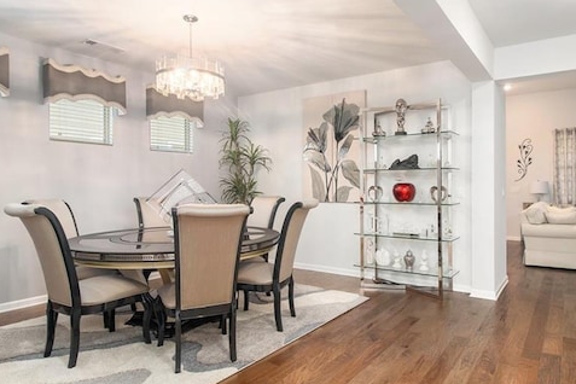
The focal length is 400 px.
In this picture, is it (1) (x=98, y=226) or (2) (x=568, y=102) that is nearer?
(1) (x=98, y=226)

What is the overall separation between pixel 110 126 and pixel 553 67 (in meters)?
4.74

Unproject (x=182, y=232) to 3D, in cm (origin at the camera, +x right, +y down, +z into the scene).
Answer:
(-63, 25, 250)

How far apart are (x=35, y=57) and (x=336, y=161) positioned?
3.44m

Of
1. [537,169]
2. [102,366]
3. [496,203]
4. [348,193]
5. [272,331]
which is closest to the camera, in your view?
[102,366]

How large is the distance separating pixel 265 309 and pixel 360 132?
2509 millimetres

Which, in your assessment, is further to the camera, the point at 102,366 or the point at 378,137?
the point at 378,137

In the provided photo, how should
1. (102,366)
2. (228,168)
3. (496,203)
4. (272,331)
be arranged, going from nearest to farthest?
(102,366)
(272,331)
(496,203)
(228,168)

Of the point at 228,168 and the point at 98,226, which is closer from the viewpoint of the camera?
the point at 98,226

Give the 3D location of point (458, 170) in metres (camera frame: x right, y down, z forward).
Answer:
(1.94, -0.24, 4.44)

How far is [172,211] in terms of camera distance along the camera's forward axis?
7.98ft

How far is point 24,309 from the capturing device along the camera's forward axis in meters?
4.10

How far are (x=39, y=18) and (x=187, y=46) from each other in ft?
4.05

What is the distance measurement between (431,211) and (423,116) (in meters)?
1.13

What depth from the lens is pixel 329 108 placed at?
17.7ft

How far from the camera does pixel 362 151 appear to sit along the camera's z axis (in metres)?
5.08

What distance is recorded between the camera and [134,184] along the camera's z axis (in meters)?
5.07

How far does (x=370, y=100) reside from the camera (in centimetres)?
507

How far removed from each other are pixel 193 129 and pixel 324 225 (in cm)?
225

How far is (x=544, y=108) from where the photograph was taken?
7.50m

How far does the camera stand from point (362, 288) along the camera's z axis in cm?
449

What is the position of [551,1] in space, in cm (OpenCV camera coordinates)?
(202, -146, 295)

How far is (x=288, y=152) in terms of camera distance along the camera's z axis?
5.85 metres
